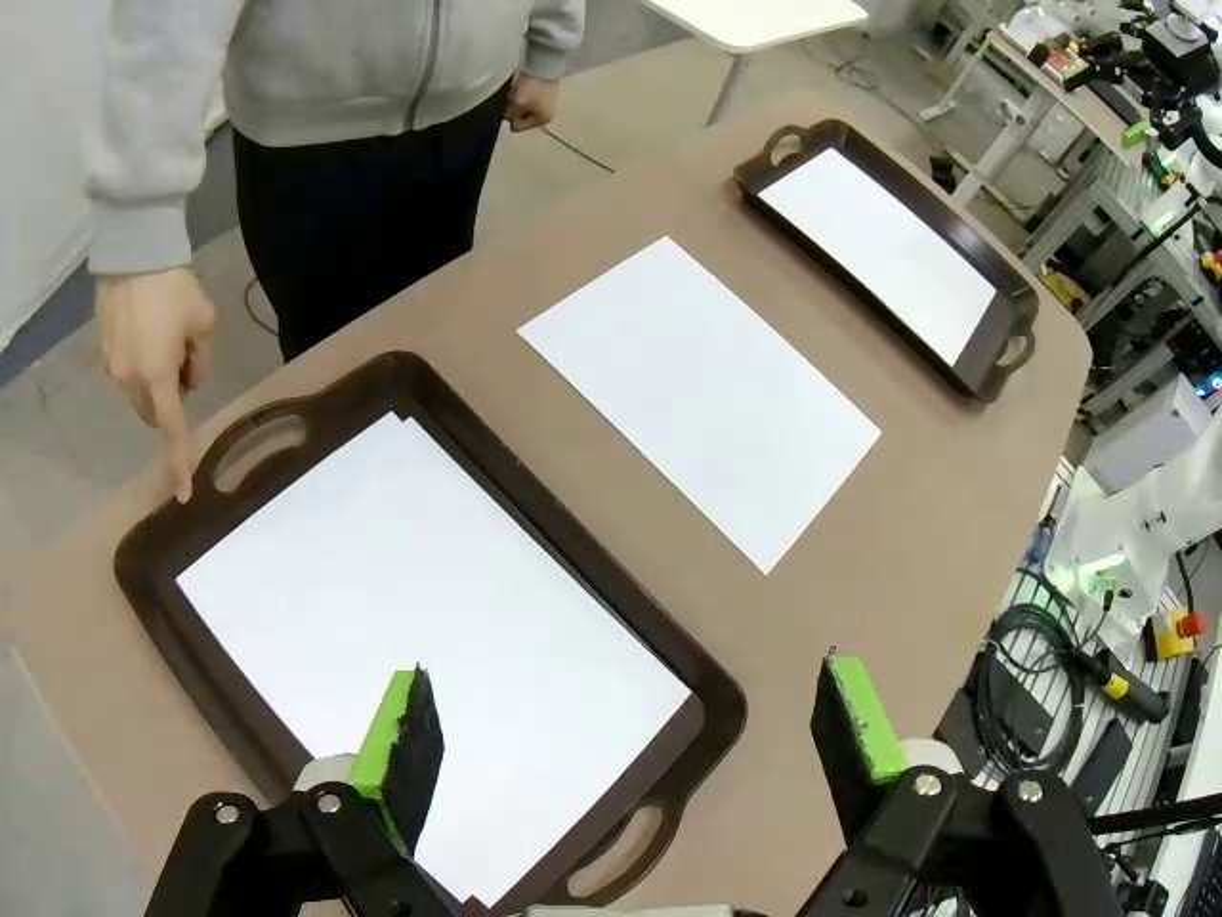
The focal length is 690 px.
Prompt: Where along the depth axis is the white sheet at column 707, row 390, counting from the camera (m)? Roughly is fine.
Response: 0.61

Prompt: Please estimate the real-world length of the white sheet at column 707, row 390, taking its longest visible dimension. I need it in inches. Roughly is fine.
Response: 12

